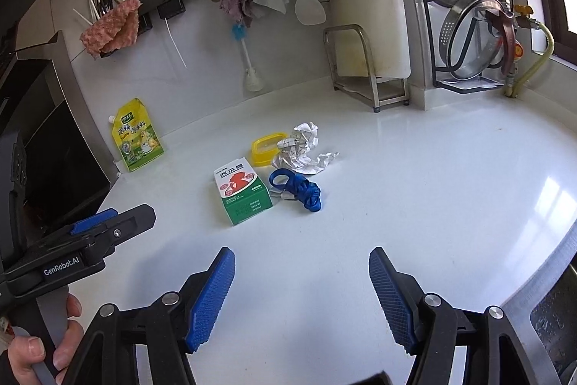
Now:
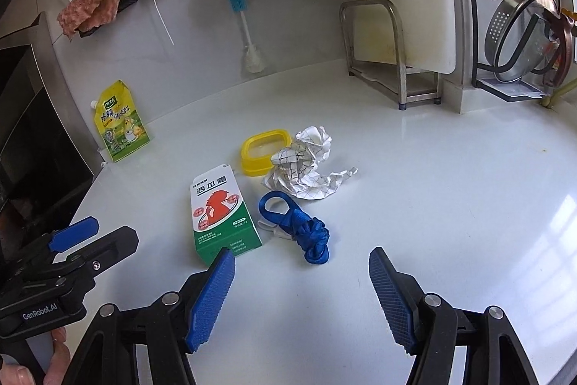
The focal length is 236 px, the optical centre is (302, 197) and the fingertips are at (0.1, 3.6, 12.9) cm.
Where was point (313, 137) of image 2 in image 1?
[305, 129]
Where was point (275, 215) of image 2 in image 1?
[281, 185]
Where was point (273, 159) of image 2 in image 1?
[278, 144]
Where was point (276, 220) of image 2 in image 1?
[282, 186]
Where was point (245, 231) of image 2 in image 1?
[261, 193]
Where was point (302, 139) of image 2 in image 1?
[298, 129]
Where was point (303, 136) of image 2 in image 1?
[298, 128]
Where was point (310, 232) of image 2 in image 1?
[307, 188]
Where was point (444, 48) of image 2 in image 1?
[401, 58]
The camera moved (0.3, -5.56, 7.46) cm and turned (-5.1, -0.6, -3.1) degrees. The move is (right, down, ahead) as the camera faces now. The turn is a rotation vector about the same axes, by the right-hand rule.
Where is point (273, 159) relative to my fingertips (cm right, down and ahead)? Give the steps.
In image 1: (278, 144)
Lens distortion: small
Without the rotation = (278, 144) rotated by (5.1, 0.6, 3.1) degrees = (283, 120)
Disparity in y = 120 - 159 = -39 px
Pixels from centre = 120 - 197 = -77 px
Depth = (focal length * move down - pixels from centre * move ahead) / disparity = (236 * (-5.56) - (-77) * 7.46) / (-39) = (-1312.16 - (-574.42)) / (-39) = -737.74 / (-39) = 18.9 cm
Right of the camera = (x - centre x) * depth / focal length = (273 - 302) * 18.9 / 236 = -2.3 cm
Down from the camera = (y - centre y) * depth / focal length = (159 - 197) * 18.9 / 236 = -3.0 cm
Offset = (right, down, depth) - fingertips = (-2.3, -3.0, 18.9) - (0.1, 3.6, 12.9) = (-2.4, -6.6, 6.0) cm
Would the fingertips close on that exact spot? no
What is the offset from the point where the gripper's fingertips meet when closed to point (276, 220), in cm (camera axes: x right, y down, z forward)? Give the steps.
In image 1: (282, 186)
Lens distortion: small
Without the rotation = (282, 186) rotated by (5.1, 0.6, 3.1) degrees = (286, 164)
Disparity in y = 164 - 220 = -56 px
Pixels from centre = 164 - 197 = -33 px
Depth = (focal length * move down - pixels from centre * move ahead) / disparity = (236 * (-5.56) - (-33) * 7.46) / (-56) = (-1312.16 - (-246.18)) / (-56) = -1065.98 / (-56) = 19.0 cm
Right of the camera = (x - centre x) * depth / focal length = (276 - 302) * 19.0 / 236 = -2.1 cm
Down from the camera = (y - centre y) * depth / focal length = (220 - 197) * 19.0 / 236 = 1.9 cm
Offset = (right, down, depth) - fingertips = (-2.1, 1.9, 19.0) - (0.1, 3.6, 12.9) = (-2.2, -1.7, 6.1) cm
Would the fingertips close on that exact spot? no
